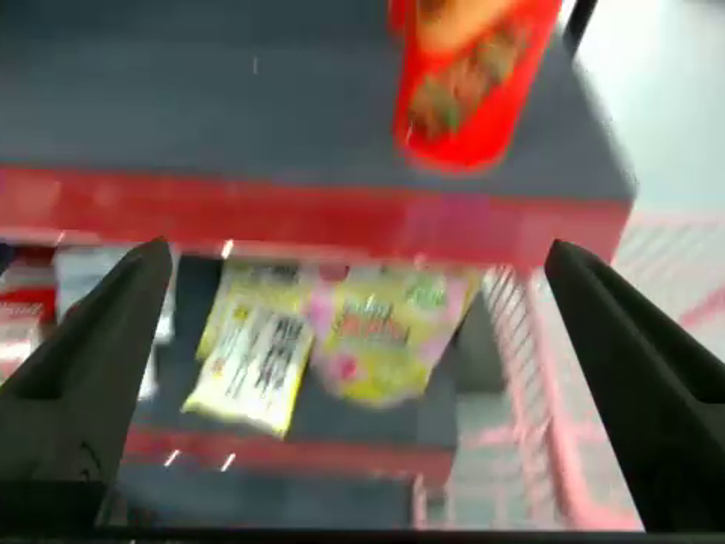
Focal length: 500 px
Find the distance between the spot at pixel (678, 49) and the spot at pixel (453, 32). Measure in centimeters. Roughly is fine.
258 centimeters.
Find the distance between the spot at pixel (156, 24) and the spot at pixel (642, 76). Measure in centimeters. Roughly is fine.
231 centimeters.
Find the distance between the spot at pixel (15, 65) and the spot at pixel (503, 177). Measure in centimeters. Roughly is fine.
32 centimeters.
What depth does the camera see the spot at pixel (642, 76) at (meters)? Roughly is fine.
2.16 meters.
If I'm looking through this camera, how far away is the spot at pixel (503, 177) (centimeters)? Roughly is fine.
26 centimeters.
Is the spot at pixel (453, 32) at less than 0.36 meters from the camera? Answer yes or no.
Yes.
